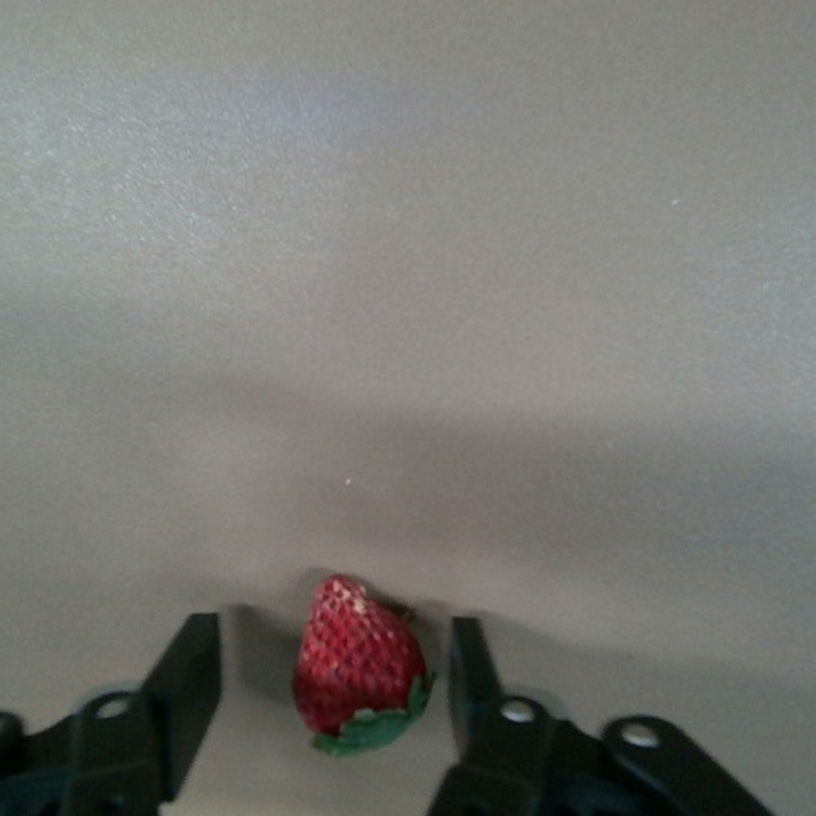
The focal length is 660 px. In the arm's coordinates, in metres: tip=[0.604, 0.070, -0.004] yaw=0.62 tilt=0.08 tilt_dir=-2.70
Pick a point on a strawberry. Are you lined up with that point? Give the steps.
Strawberry: pixel (364, 684)
Spot straight below the gripper: (338, 650)
Error right in the image ≈ 0.008 m
Error up in the image ≈ 0.003 m
Image right, in the arm's axes = (cos(yaw), sin(yaw)) = (cos(0.62), sin(0.62)) = (0.814, 0.581)
Image up, in the arm's axes = (-sin(yaw), cos(yaw)) = (-0.581, 0.814)
Move = error right * image right + error up * image up = 0.008 * (0.814, 0.581) + 0.003 * (-0.581, 0.814) = (0.005, 0.007) m
Target = tip + move = (0.604, 0.070) + (0.005, 0.007) = (0.609, 0.077) m
Length of the move = sqrt(0.005^2 + 0.007^2) = 0.009 m
Lined up (within 0.02 m)? 0.009 < 0.02, so yes
